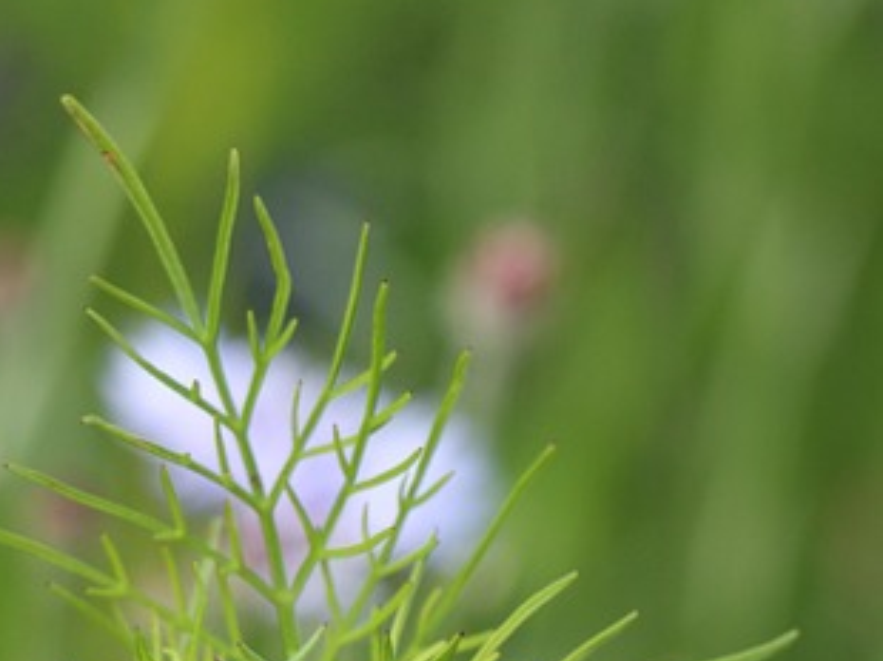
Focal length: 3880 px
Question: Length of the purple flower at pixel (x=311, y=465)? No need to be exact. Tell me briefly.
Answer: I'd say 40mm.

